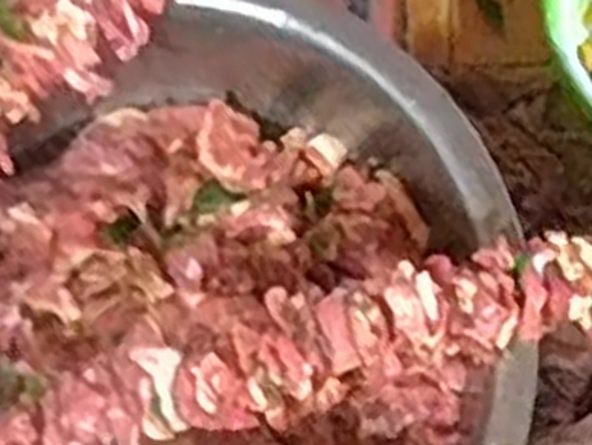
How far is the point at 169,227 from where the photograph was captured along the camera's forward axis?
700 millimetres

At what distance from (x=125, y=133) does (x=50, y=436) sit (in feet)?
0.79

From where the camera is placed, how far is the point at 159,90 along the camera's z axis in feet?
2.42

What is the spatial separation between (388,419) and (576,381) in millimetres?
209

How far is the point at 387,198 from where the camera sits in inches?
26.75

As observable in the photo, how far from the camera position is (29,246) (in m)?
0.70

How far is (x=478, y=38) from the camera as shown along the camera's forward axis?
0.94m

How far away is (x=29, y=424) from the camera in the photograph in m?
0.53

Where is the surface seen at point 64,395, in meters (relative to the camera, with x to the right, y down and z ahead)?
(-0.101, 0.077, 0.534)

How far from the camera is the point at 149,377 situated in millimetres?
536

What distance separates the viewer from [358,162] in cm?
70.3

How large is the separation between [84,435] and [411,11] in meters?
0.54

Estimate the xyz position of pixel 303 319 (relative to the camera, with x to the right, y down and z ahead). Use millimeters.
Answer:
(4, 45, 546)

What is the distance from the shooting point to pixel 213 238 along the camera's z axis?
2.242ft

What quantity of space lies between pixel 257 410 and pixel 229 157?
214 mm

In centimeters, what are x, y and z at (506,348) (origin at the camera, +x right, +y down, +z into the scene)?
(10.2, 6.1, 56.1)
